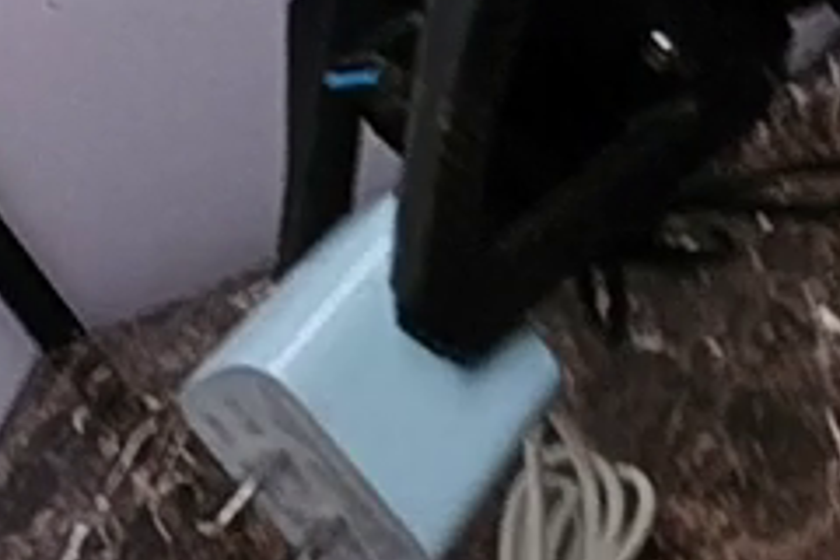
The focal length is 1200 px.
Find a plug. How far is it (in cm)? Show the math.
Position in the image: (372, 421)
Endpoints: (266, 298), (479, 506)
Size in pixels = √((479 - 266)² + (506 - 298)²) = 298 px
Real size ≈ 4.2 cm
Distance = focal length · real size / size in pixels = 1200 · 4.2 / 298 = 16.9 cm
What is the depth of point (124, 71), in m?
0.856
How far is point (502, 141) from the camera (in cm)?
18.4
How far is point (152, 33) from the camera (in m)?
0.836
